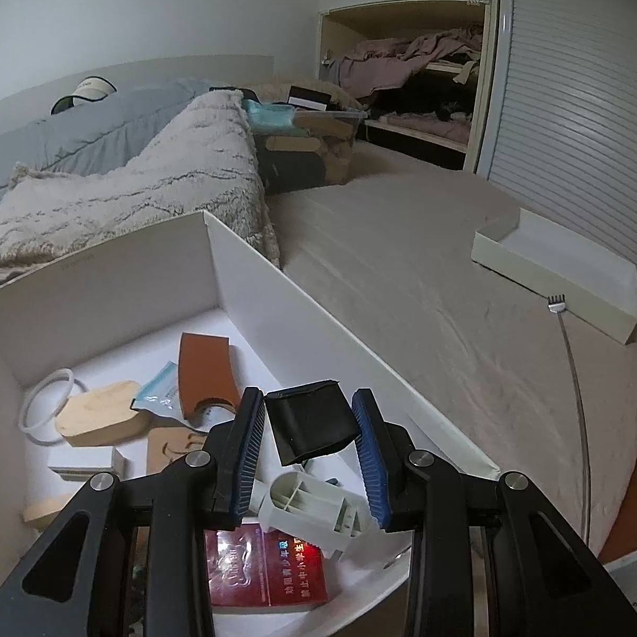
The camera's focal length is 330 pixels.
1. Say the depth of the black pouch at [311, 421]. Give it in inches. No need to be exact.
4 in.
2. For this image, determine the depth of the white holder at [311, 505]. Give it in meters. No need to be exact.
Roughly 0.17 m from the viewpoint.
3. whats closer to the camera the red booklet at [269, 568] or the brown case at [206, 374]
The red booklet sits closer.
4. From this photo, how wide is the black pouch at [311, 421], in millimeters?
Around 27 mm, I'd say.
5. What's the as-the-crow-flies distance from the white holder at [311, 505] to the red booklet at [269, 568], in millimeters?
I'd say 47 mm.
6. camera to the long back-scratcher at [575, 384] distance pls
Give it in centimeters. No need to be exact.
Its depth is about 28 cm.
